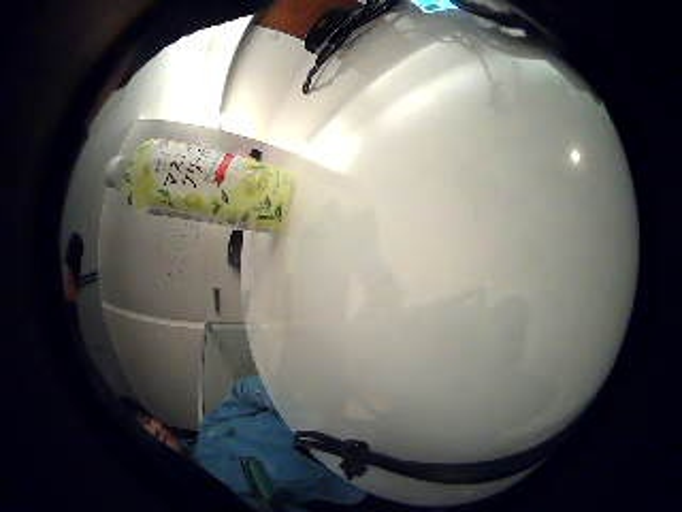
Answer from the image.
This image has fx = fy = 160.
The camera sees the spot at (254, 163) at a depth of 124 millimetres.
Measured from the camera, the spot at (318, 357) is 82 millimetres away.
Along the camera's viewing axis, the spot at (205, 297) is 1535 millimetres out.
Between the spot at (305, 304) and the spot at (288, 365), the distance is 75 millimetres.
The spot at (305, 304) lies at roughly 99 millimetres from the camera.
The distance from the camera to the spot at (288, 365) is 117 millimetres.
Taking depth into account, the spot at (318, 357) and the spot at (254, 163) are 162 millimetres apart.
